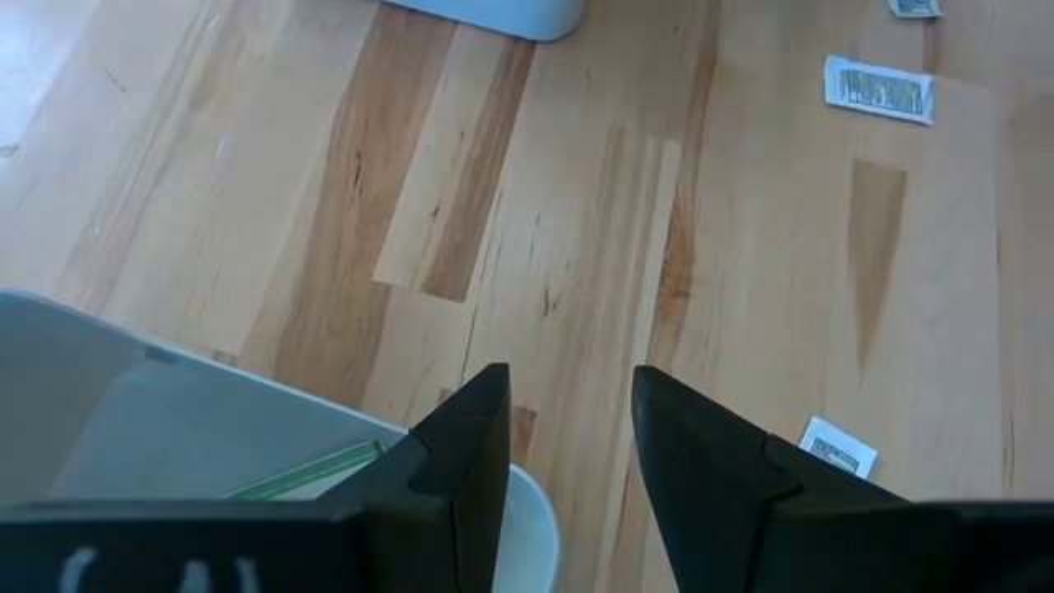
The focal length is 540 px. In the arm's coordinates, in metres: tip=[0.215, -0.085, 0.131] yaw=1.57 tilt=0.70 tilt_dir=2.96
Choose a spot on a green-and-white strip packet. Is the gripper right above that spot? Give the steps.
Green-and-white strip packet: at (298, 485)
Going straight down, the gripper lands at: (511, 446)
Error right in the picture ~ -0.088 m
Error up in the picture ~ -0.016 m
Picture right, in the arm's axes = (cos(yaw), sin(yaw)) = (cos(1.57), sin(1.57)) = (0.001, 1.000)
Picture up, in the arm's axes = (-sin(yaw), cos(yaw)) = (-1.000, 0.001)
Move = error right * picture right + error up * picture up = -0.088 * (0.001, 1.000) + (-0.016) * (-1.000, 0.001) = (0.016, -0.088) m
Target = tip + move = (0.215, -0.085) + (0.016, -0.088) = (0.231, -0.173) m
Distance to move = sqrt(0.016**2 + (-0.088)**2) = 0.089 m
Lined up (within 0.02 m)? 0.089 >= 0.02, so no
